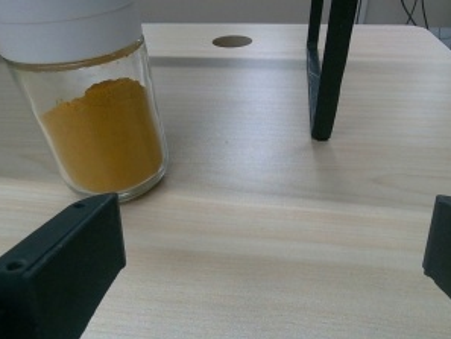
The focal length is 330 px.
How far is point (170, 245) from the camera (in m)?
0.16
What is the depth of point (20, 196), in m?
0.19
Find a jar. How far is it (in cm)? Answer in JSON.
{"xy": [69, 41], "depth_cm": 12.8}
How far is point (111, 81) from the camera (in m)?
0.14
